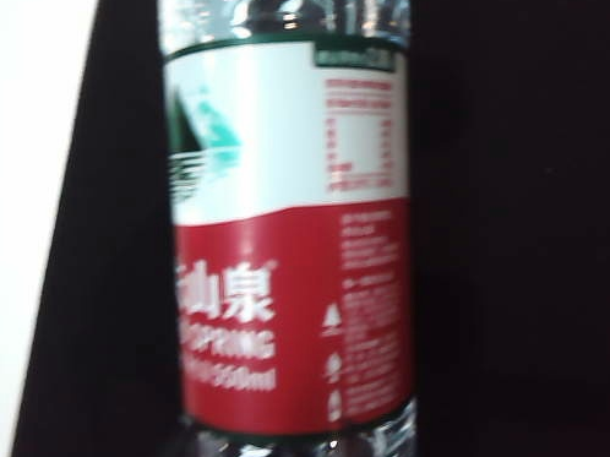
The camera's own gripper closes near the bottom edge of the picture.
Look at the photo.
Moving straight along its axis, the tool tip reaches the level of the bottle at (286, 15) after 6cm.
The in-plane displacement between the gripper axis and the bottle amounts to 0cm to the right and 6cm up.
